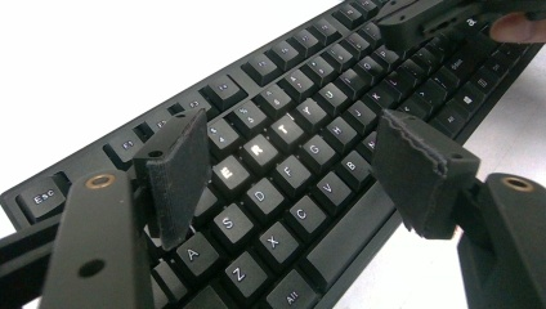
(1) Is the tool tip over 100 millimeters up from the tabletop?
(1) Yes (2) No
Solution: 2
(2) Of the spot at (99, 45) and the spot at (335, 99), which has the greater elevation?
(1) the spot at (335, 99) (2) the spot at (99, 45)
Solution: 1
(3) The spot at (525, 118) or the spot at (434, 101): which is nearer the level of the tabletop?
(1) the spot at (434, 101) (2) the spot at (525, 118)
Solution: 2
